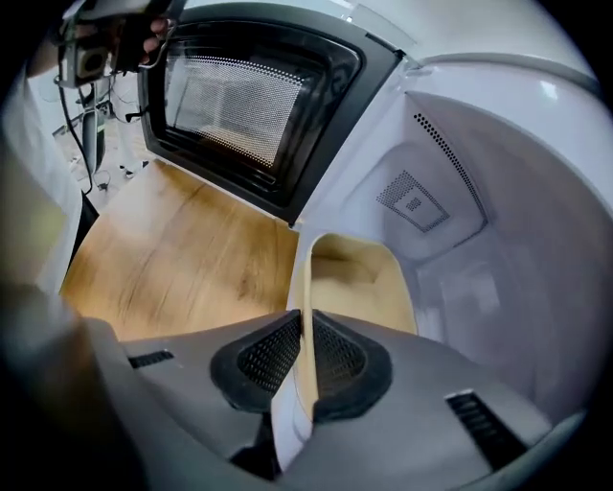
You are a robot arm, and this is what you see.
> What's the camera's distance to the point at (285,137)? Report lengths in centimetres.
13.8
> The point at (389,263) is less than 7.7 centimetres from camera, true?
No.
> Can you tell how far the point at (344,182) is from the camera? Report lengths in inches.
5.8
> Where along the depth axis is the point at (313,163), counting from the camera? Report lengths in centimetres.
14.6
